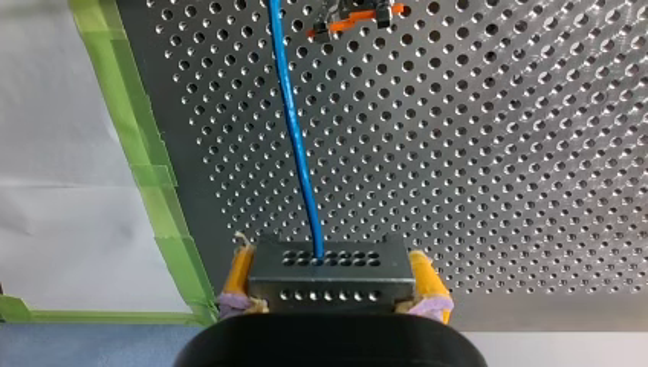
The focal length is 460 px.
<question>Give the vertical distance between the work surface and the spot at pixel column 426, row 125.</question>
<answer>~0.0 inches</answer>
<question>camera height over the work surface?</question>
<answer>~13.9 inches</answer>
